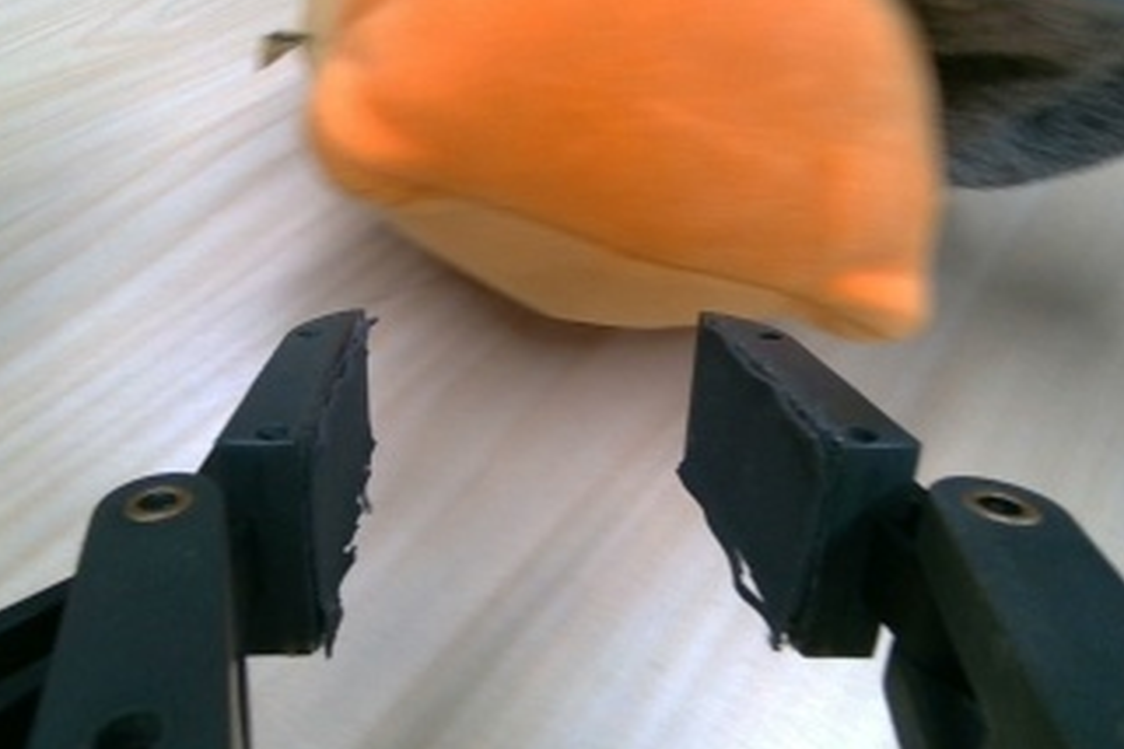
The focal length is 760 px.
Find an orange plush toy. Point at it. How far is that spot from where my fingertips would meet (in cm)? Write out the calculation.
Where the fingertips would meet: pixel (538, 379), depth ≈ 11.2 cm
Orange plush toy: pixel (625, 110), depth ≈ 11.9 cm
Ahead = object depth − fingertip depth = 11.9 − 11.2 = 0.7 cm
Right of the fingertips ≈ 1.4 cm
Down from the fingertips ≈ -4.2 cm
Straight-line distance = √(ahead² + right² + down²) = √(0.7² + 1.4² + (-4.2)²) = 4.5 cm
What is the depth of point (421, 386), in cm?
17.2
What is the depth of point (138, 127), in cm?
21.2
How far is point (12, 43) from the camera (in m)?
0.23
